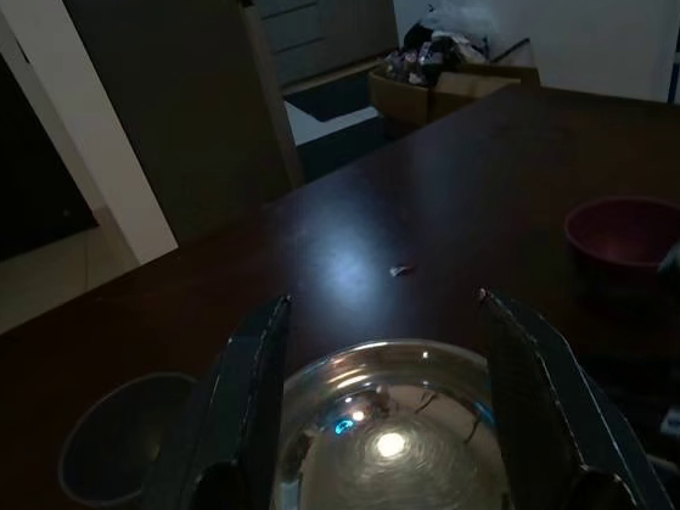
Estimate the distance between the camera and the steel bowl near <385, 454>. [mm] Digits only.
293
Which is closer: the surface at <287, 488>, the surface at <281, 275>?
surface at <287, 488>
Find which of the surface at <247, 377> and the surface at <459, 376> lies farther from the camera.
surface at <459, 376>
